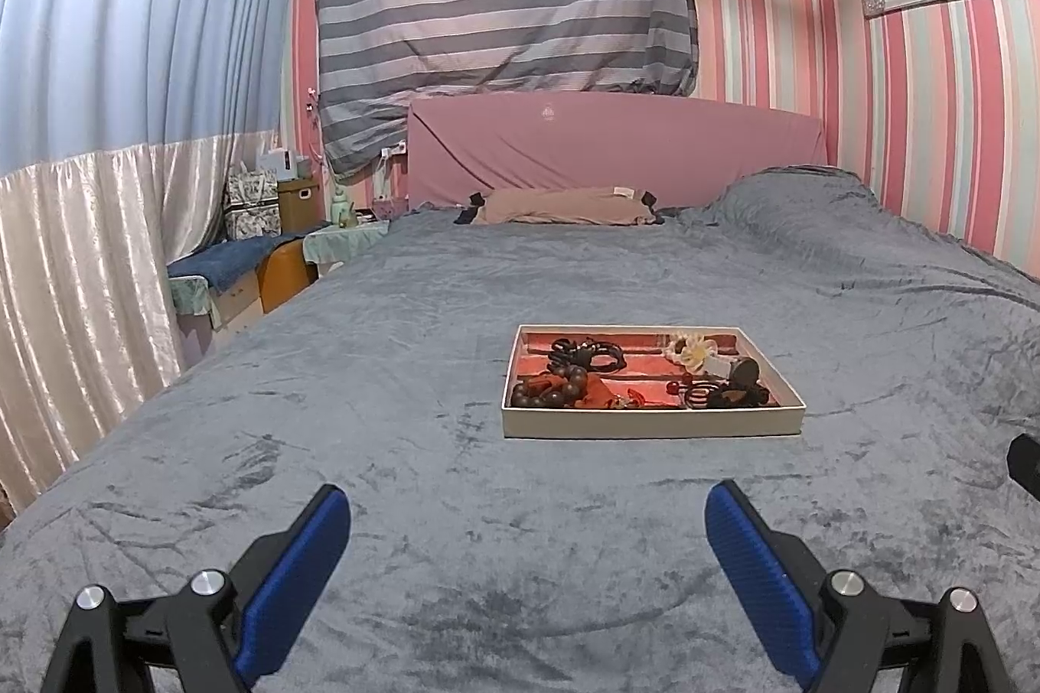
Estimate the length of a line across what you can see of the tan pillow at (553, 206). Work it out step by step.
Real size ≈ 65.9 cm
Endpoints: (484, 206), (646, 206)
Size in pixels = 646 − 484 = 162 px
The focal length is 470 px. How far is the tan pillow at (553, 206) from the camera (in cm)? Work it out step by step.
Distance from the camera = focal length × real size ÷ size in pixels = 470 × 65.9 ÷ 162 = 191.2 cm
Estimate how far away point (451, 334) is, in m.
0.743
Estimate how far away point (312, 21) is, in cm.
177.1
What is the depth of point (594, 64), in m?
1.832
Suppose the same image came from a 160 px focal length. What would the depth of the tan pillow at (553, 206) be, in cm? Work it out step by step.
Distance from the camera = focal length × real size ÷ size in pixels = 160 × 65.9 ÷ 162 = 65.1 cm
